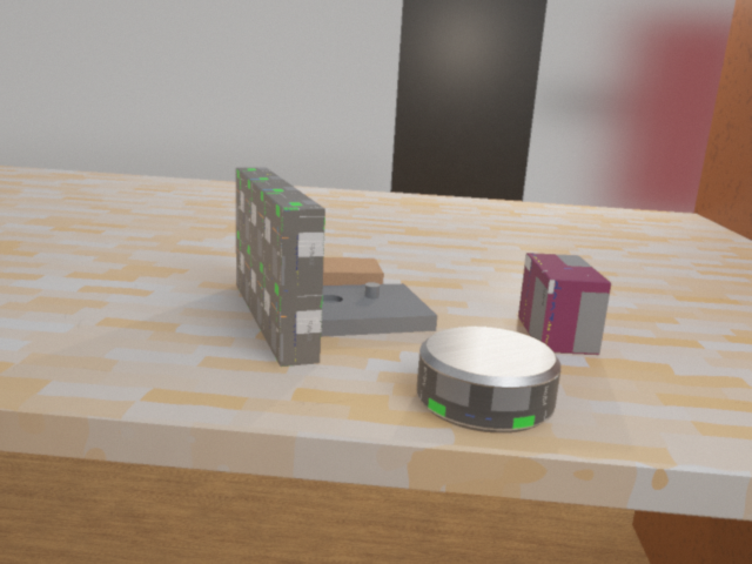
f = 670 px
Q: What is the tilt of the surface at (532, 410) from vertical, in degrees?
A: Approximately 0°.
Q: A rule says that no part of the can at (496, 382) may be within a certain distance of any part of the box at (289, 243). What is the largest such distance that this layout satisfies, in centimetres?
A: Approximately 7.2 centimeters.
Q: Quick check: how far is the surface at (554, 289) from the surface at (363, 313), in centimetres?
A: Approximately 14.4 centimeters.
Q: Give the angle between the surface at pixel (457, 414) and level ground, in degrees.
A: Approximately 90°.
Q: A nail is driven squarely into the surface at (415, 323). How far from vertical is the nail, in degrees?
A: Approximately 90°.
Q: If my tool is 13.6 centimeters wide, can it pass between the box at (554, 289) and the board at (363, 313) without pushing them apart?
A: No.
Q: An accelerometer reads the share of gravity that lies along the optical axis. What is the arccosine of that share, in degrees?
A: Approximately 73°.
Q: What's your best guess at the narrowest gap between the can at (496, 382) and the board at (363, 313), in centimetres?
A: Approximately 7.7 centimeters.
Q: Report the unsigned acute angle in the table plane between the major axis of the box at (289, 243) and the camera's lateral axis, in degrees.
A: Approximately 70°.
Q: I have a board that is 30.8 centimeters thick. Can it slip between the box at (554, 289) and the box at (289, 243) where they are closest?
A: No.
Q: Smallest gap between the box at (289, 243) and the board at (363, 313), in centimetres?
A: Approximately 1.1 centimeters.
